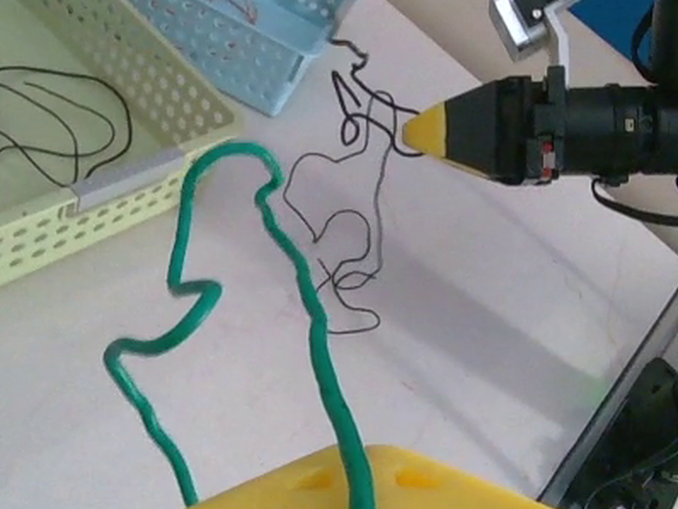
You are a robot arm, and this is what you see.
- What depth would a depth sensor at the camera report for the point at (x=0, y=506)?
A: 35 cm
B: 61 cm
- A
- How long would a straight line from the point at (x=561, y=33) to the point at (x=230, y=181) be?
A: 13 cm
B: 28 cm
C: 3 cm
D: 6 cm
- B
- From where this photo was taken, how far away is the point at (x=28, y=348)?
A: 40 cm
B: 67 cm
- A
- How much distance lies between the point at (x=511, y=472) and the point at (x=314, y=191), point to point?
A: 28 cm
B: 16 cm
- A
